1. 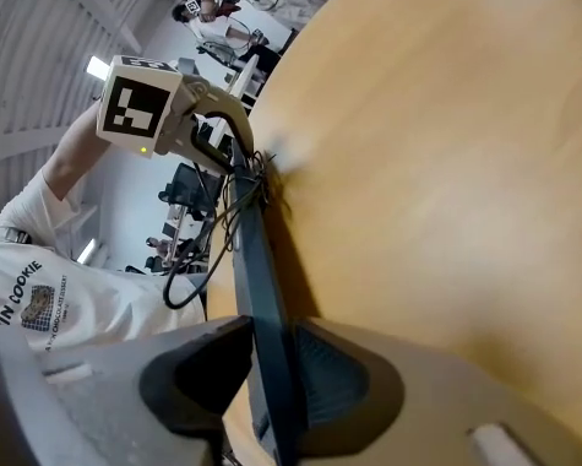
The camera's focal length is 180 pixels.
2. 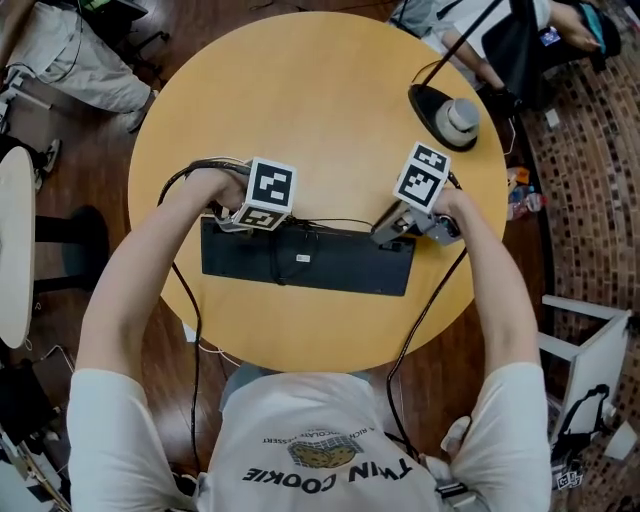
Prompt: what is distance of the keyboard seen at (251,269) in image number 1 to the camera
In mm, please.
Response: 129

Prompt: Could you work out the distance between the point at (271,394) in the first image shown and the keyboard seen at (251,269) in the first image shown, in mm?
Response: 79

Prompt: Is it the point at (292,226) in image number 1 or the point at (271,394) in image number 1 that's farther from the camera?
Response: point at (292,226) in image number 1

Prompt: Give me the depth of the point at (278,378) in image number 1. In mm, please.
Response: 89

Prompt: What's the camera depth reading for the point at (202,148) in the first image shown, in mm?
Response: 219

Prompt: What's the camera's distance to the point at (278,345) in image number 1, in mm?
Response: 100

